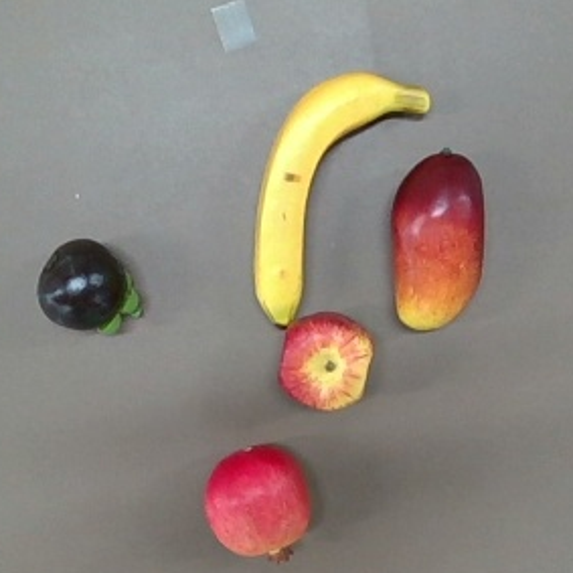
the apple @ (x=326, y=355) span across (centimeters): 6
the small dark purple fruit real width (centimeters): 6
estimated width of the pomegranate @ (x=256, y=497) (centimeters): 8
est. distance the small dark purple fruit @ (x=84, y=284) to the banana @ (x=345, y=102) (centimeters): 21
